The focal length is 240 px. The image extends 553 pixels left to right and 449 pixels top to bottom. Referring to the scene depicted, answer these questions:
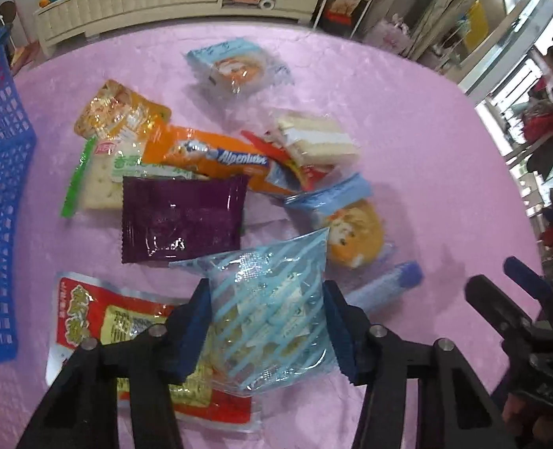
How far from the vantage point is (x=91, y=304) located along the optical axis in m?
0.109

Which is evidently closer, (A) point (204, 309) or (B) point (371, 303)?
(A) point (204, 309)

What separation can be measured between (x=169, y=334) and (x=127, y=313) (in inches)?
2.67

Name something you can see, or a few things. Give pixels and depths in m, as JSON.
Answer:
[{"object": "slick blue-striped packet", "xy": [268, 311], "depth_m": 0.109}]

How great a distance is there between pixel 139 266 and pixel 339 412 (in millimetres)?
165

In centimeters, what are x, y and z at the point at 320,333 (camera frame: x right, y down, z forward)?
(2.2, 5.3, 10.9)

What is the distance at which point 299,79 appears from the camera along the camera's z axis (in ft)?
0.747

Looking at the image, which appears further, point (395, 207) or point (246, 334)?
point (395, 207)

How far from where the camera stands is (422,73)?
1.155 ft

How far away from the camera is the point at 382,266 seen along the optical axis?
0.172m

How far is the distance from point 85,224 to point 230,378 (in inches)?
5.32

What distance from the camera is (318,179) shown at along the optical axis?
0.175 m

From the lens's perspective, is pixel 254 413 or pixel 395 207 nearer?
pixel 254 413

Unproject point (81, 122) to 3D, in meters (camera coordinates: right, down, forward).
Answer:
(-0.169, -0.089, 0.145)

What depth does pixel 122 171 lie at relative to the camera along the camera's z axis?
13.5 centimetres

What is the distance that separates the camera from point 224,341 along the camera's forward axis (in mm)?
106

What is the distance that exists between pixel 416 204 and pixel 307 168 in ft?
0.411

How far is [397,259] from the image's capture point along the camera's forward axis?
0.177 metres
